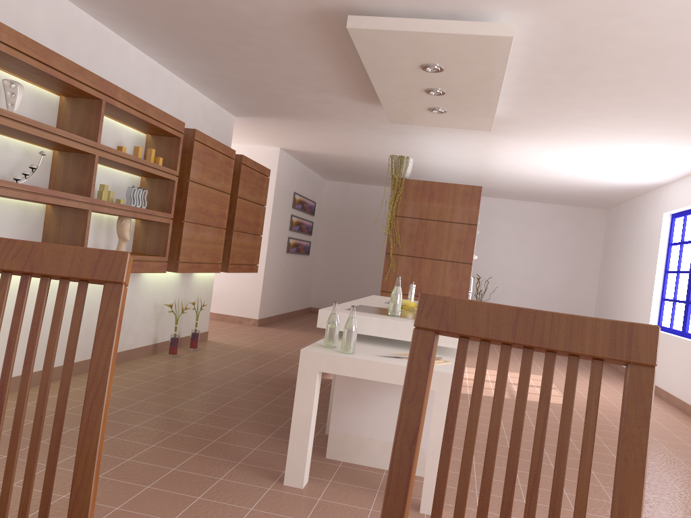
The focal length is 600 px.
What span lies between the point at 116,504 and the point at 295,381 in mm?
2747

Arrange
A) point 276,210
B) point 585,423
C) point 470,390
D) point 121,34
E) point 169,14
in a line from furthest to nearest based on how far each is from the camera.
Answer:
point 276,210 → point 470,390 → point 121,34 → point 169,14 → point 585,423

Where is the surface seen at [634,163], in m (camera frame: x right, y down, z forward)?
(3.10, -1.02, 6.42)

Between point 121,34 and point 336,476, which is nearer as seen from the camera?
point 336,476

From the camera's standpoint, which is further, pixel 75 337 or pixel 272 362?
pixel 272 362

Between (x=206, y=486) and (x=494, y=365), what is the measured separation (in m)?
5.38

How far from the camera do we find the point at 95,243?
428 cm

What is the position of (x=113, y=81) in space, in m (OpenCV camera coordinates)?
(-1.69, -1.29, 4.36)

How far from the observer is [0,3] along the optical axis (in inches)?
129

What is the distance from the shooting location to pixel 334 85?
494cm

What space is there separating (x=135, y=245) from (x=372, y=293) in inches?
263

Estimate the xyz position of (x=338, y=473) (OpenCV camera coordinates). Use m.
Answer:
(-0.04, 1.10, 3.05)

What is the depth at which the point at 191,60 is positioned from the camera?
4741 millimetres

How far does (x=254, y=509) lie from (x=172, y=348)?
3176mm

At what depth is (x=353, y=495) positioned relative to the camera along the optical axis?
9.19 feet

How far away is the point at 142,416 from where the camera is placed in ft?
11.8

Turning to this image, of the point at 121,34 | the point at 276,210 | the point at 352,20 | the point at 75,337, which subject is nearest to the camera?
the point at 75,337

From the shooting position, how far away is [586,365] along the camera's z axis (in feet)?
28.4

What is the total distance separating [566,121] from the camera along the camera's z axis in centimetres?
511

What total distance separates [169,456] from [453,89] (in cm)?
296

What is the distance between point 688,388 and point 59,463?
18.8ft

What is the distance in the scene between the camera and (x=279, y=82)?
5053mm

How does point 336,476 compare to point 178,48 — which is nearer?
point 336,476
